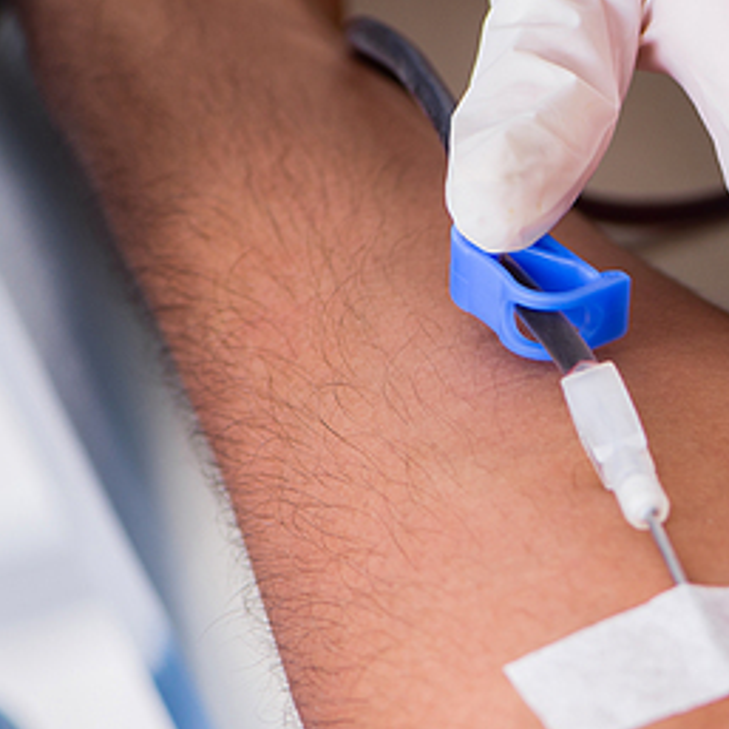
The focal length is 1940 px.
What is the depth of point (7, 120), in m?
0.460
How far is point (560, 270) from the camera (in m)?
0.347
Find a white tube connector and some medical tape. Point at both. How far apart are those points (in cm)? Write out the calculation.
White tube connector: at (616, 441), depth ≈ 32.5 cm
Medical tape: at (685, 653), depth ≈ 30.2 cm
Offset in the image plane ≈ 3.5 cm
Depth offset = 32.5 - 30.2 = 2.3 cm
Distance = √(offset in the image plane² + depth offset²) = √(3.5² + 2.3²) = 4.2 cm
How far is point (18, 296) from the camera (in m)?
0.441
